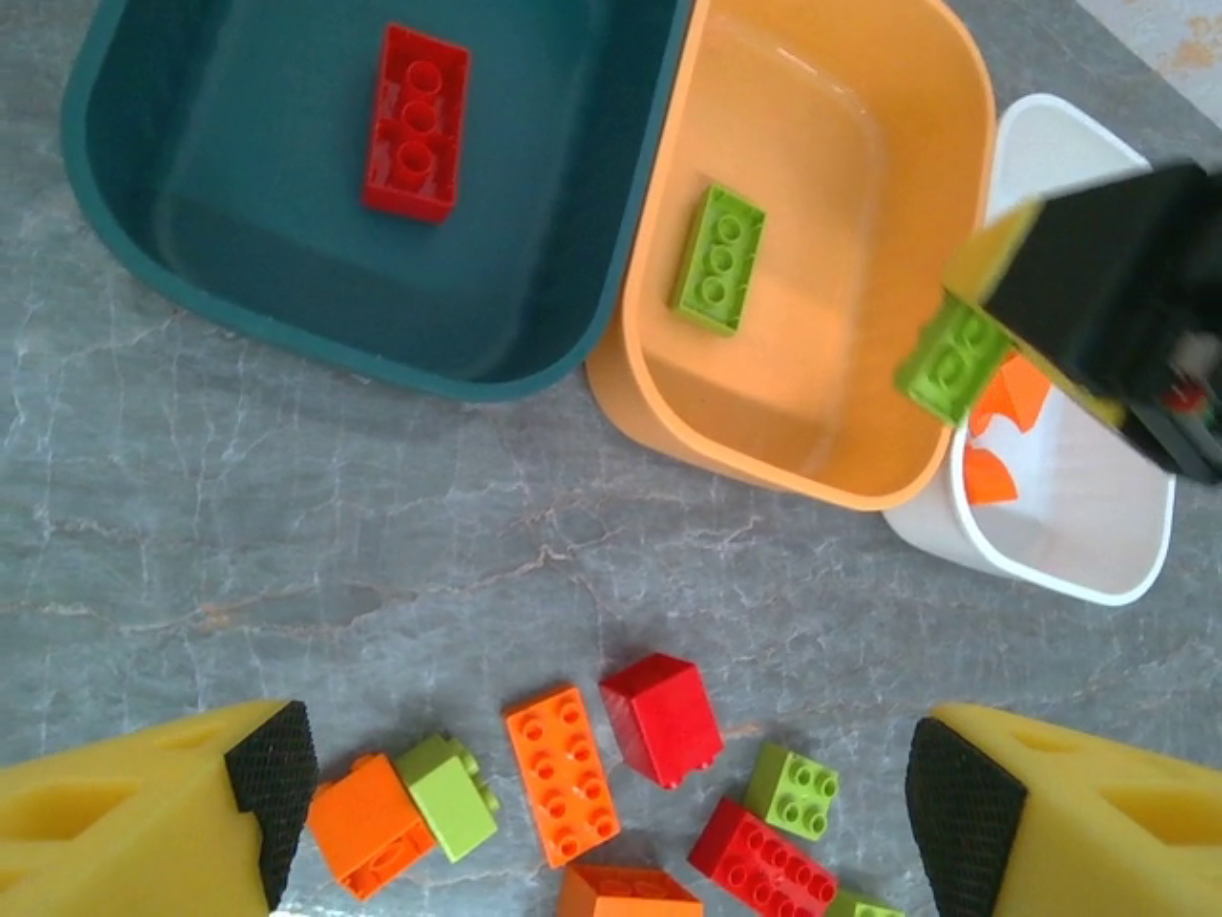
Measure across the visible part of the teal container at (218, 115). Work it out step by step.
Real size ≈ 16.9 cm
Endpoints: (79, 200), (642, 200)
Size in the image = 642 − 79 = 563 px
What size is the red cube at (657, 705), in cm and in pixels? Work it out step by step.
Real size ≈ 4.8 cm
Endpoints: (641, 660), (683, 775)
Size in the image = √((683 − 641)² + (775 − 660)²) = 122 px
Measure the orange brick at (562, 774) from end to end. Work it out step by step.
Real size ≈ 6.4 cm
Endpoints: (540, 697), (585, 851)
Size in the image = √((585 − 540)² + (851 − 697)²) = 160 px
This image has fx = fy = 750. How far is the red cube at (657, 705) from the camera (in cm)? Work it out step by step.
Depth = focal length × real size / size in the image = 750 × 4.8 / 122 = 29.5 cm
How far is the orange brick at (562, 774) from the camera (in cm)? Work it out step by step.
Depth = focal length × real size / size in the image = 750 × 6.4 / 160 = 30.0 cm
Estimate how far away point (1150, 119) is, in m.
0.528
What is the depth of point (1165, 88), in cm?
54.0
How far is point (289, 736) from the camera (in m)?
0.087
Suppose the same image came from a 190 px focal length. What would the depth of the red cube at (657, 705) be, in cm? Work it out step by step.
Depth = focal length × real size / size in the image = 190 × 4.8 / 122 = 7.5 cm
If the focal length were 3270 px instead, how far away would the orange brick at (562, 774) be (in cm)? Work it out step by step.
Depth = focal length × real size / size in the image = 3270 × 6.4 / 160 = 130.8 cm
